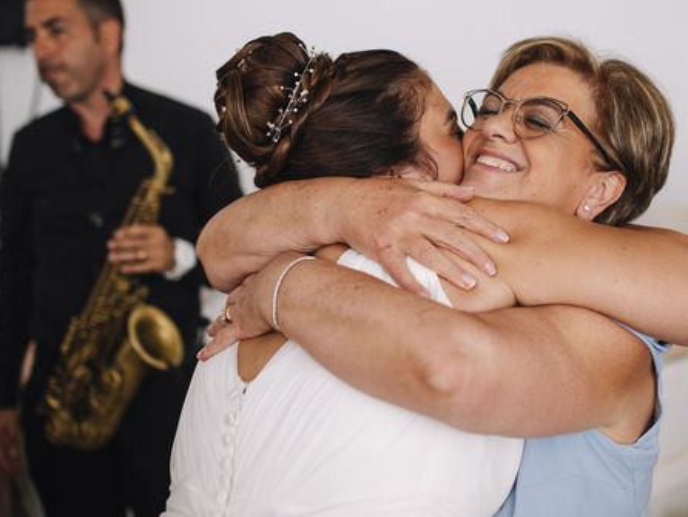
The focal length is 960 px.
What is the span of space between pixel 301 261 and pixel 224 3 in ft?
12.9

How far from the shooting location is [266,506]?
3.74ft

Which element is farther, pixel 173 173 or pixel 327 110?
pixel 173 173

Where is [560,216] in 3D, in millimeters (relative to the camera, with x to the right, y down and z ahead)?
(277, -53, 1216)

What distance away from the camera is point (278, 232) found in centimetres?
130

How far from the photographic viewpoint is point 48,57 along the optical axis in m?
2.82

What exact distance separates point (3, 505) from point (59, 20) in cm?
170

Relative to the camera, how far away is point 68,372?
2762 mm

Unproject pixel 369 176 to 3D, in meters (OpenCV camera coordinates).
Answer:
(0.04, -0.11, 1.32)

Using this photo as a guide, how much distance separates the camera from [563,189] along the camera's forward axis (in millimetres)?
1485

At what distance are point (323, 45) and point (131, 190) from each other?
227cm

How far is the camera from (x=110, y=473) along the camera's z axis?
2733mm

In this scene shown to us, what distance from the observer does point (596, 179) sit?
4.90ft

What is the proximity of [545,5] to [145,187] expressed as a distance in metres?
3.59

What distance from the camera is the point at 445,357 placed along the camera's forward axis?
1.03m

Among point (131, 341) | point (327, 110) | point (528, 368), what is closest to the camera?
point (528, 368)

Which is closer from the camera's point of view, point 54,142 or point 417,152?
point 417,152

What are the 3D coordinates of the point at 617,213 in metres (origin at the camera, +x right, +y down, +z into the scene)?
(0.45, -0.07, 1.54)

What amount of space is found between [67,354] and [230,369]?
1.60 m

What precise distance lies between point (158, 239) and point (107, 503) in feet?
2.53

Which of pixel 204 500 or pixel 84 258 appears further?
pixel 84 258

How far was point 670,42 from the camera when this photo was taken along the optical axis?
6.00 meters

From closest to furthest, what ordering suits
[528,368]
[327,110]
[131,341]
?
[528,368]
[327,110]
[131,341]
